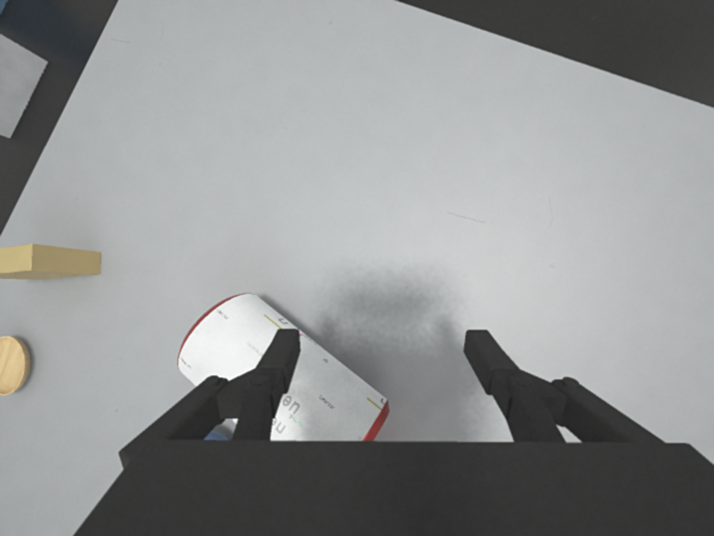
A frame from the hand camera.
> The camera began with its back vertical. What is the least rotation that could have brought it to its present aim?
74 deg
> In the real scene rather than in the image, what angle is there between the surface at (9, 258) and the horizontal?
0 deg
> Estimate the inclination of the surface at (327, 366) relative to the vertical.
15 deg
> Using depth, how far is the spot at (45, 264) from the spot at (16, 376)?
0.147 m
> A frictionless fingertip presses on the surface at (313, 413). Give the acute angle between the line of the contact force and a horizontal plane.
62 deg
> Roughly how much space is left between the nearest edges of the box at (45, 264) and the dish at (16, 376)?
0.058 m
